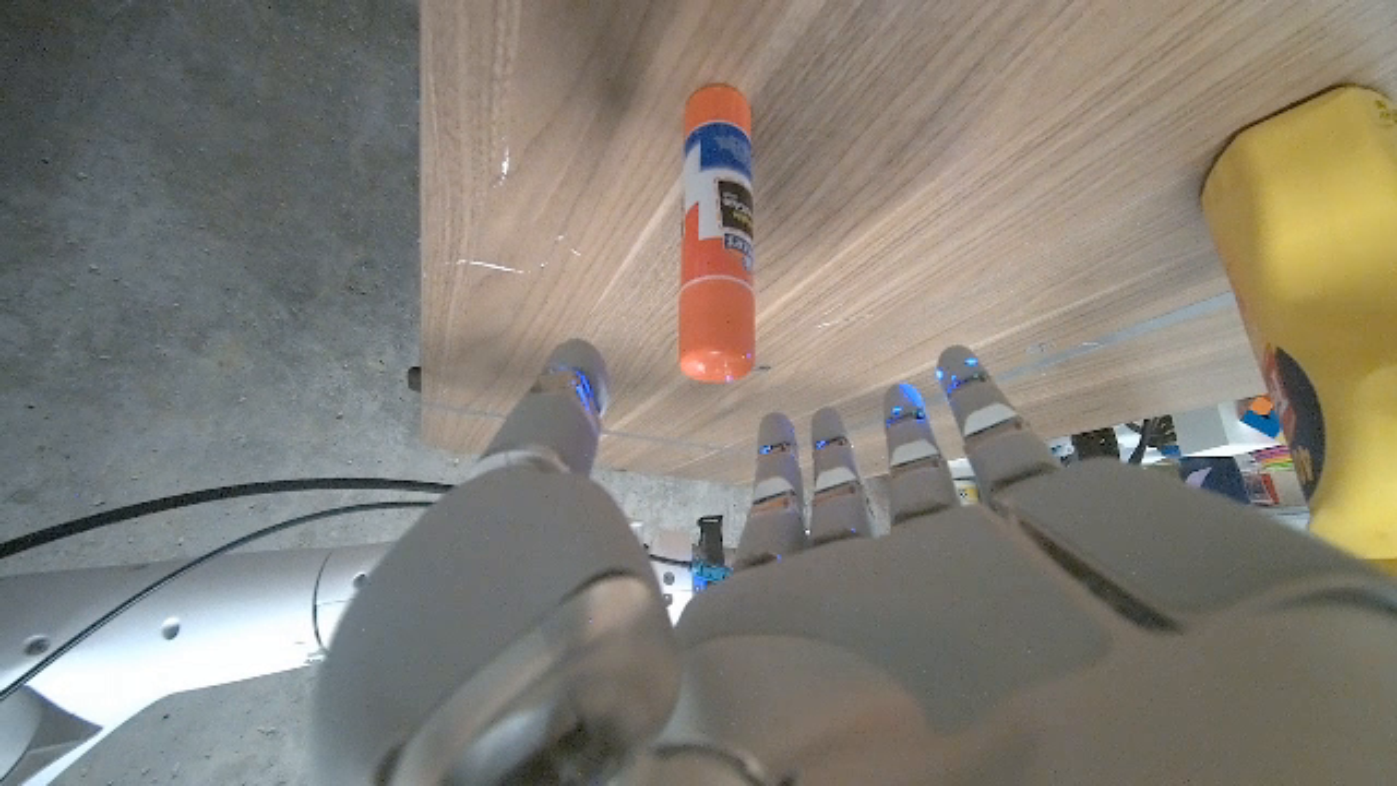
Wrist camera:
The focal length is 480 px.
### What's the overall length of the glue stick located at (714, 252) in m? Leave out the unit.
0.106

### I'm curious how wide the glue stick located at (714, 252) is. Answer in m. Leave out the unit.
0.024

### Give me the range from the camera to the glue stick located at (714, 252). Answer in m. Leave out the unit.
0.166

